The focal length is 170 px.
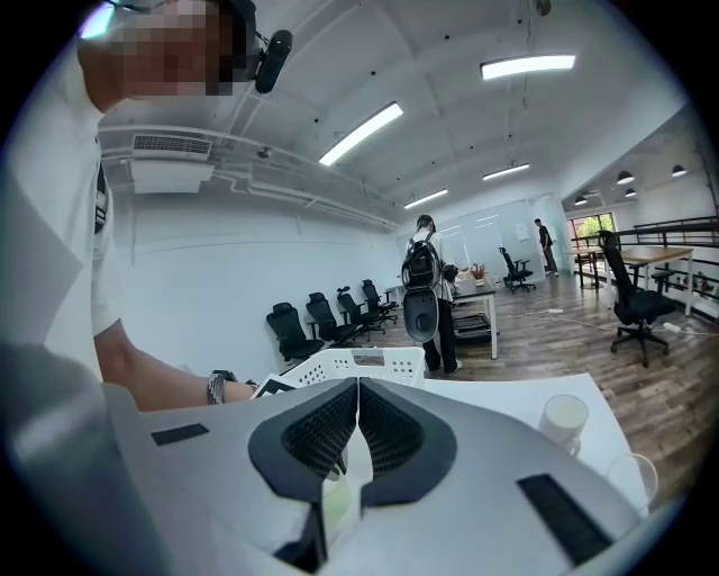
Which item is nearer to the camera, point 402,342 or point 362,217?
point 402,342

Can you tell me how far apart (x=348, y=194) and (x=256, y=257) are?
287.8 centimetres

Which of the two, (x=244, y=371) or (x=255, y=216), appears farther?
(x=255, y=216)

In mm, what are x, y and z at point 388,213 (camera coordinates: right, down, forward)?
(967, -2626, 5390)

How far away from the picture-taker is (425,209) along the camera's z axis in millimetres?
4877

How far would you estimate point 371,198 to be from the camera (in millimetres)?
4582

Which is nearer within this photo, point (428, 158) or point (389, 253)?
point (428, 158)

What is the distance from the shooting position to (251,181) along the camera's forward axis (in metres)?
1.77

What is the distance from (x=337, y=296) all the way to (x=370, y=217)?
215.4 cm

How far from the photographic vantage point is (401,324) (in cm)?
361.9

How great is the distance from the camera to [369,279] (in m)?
4.37

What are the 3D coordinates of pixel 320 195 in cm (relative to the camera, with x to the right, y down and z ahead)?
(-81.6, -203.0, 327.6)

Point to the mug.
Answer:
(563, 419)

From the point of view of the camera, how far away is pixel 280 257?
2619mm

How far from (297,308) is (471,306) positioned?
363.5 centimetres

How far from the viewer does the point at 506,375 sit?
1.22 m

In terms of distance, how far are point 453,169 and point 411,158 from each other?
135.9cm

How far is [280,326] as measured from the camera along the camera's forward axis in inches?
89.71

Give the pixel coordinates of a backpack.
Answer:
[424, 282]
